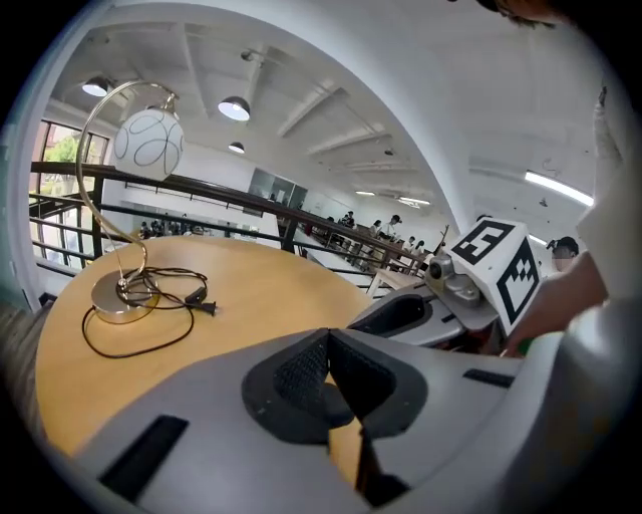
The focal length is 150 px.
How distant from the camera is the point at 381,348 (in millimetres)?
72

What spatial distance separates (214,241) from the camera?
0.60 m

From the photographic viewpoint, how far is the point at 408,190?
4.47 m

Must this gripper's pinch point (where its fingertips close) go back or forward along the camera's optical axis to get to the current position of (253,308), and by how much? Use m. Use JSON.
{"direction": "forward", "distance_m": 0.229}

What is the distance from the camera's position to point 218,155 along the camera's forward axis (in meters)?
3.87

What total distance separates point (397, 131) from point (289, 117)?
387.4 cm

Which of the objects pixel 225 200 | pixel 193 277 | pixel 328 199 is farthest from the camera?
pixel 328 199

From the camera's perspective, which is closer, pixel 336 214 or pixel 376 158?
pixel 376 158

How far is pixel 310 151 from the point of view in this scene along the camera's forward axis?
4.76m

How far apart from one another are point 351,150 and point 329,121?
1.12 m

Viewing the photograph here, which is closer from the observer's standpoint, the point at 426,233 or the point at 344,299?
the point at 344,299

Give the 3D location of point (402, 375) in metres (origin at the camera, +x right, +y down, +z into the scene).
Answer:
(0.033, 0.049, 0.049)

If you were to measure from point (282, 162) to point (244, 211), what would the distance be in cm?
228.5

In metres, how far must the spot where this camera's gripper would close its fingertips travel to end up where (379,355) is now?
0.05

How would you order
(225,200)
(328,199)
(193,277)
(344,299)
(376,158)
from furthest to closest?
1. (328,199)
2. (376,158)
3. (225,200)
4. (344,299)
5. (193,277)

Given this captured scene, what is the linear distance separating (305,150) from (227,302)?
625.9 centimetres

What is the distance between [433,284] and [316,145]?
19.000 ft

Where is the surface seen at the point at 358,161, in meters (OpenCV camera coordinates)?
(1.176, -3.129, 4.386)

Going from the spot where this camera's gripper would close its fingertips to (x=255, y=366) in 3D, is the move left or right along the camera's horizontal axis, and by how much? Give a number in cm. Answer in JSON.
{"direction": "left", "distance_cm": 3.9}

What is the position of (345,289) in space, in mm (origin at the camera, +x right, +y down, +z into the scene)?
(103, 144, 659)

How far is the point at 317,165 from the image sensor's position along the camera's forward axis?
5.42m

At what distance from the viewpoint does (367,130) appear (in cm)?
283.2

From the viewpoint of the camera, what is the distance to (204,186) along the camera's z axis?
67.5cm

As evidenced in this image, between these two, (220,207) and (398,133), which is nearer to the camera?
(398,133)

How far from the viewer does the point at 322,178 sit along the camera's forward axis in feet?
18.60

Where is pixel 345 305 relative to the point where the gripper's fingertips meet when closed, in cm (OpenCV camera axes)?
(7.5, 12.0, 41.4)
